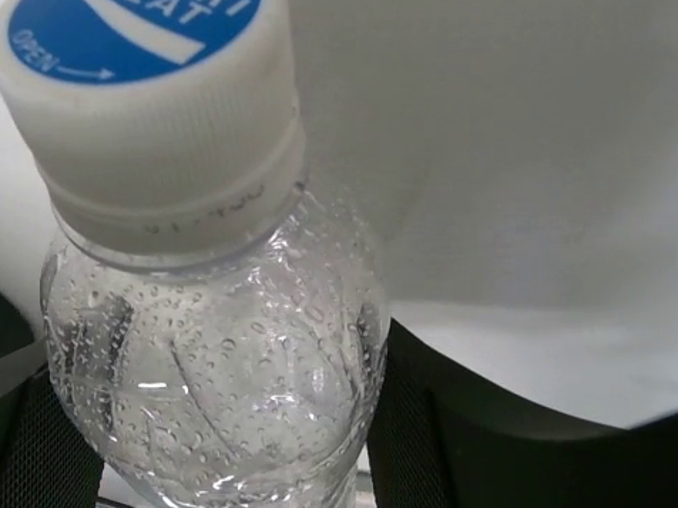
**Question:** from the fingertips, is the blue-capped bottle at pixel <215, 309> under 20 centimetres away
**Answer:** Yes.

